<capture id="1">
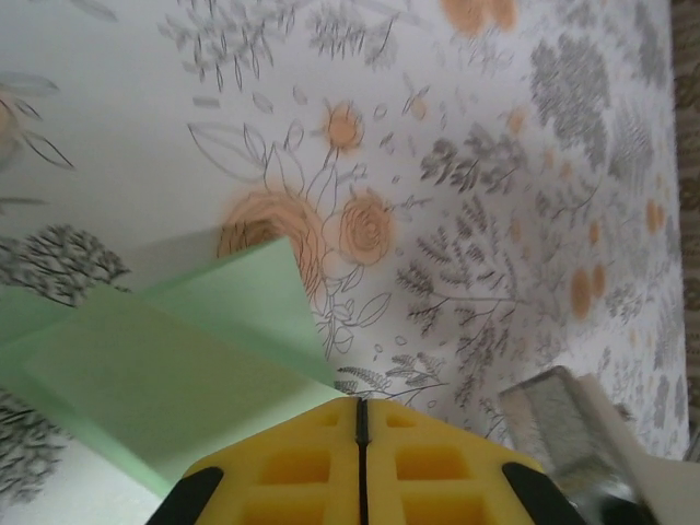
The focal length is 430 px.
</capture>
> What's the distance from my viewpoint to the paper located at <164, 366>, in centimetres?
9.6
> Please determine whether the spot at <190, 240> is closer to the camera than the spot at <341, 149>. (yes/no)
yes
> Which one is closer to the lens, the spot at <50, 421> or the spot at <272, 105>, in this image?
spot at <50, 421>
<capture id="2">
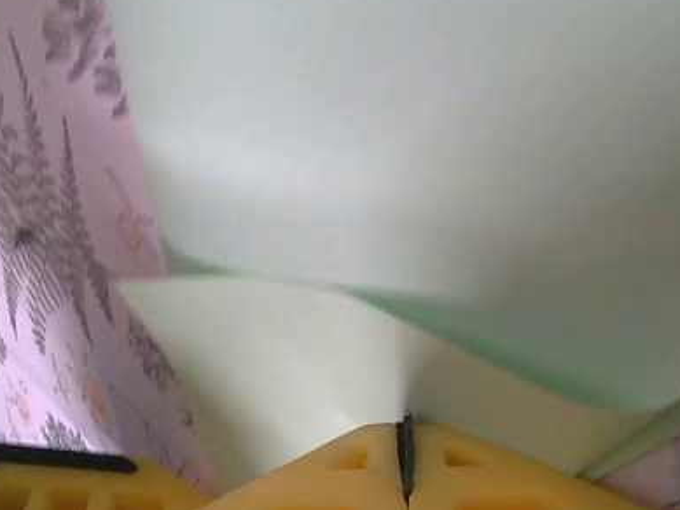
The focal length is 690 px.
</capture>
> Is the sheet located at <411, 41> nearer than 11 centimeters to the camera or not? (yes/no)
yes
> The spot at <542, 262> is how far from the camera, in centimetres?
7.1
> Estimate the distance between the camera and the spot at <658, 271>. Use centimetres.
6.1
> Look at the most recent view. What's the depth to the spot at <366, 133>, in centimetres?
8.4
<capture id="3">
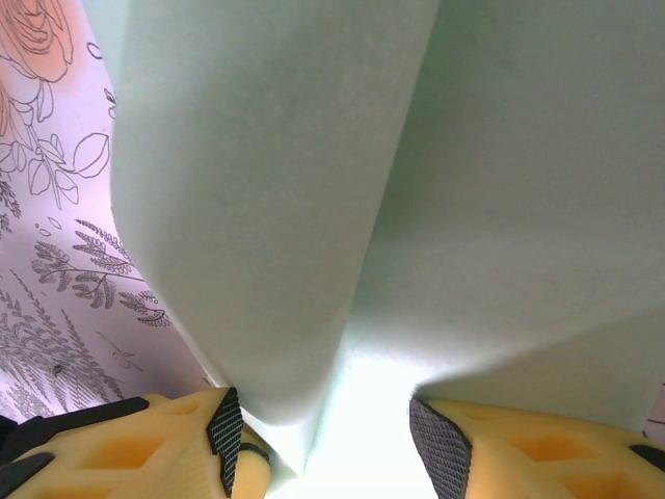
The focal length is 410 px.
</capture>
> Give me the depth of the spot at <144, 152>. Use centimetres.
8.5
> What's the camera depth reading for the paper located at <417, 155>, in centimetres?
6.1
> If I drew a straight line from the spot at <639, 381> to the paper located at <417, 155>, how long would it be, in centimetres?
5.0
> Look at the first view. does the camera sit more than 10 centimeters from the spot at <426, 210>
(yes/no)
yes
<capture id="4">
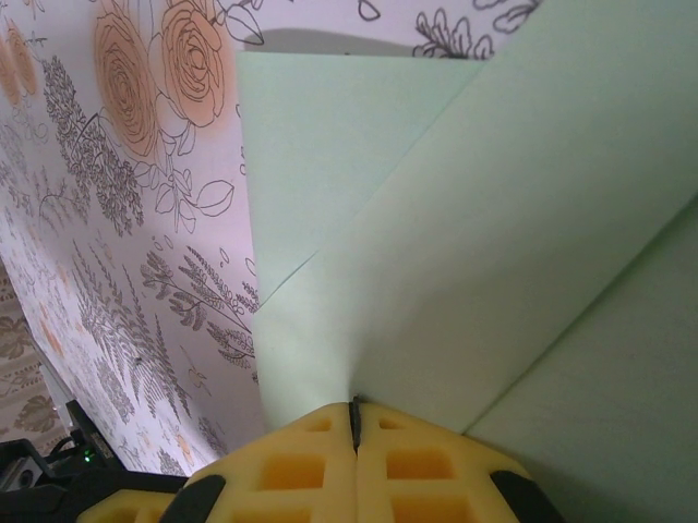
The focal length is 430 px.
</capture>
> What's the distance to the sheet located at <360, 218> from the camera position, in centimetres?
7.3
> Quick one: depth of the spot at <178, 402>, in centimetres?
19.1
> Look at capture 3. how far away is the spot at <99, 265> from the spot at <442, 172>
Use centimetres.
11.0
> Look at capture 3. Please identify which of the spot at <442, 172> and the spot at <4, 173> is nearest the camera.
spot at <442, 172>
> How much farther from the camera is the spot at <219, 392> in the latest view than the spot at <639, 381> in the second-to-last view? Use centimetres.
8.7
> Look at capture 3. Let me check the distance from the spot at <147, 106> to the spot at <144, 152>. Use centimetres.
1.1
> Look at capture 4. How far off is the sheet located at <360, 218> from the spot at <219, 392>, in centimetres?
10.6
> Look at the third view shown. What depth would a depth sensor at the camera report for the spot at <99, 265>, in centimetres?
12.4
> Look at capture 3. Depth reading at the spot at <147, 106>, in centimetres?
7.8
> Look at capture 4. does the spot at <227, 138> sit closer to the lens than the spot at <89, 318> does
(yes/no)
yes
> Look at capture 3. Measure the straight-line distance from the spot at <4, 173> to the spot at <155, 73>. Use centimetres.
8.6
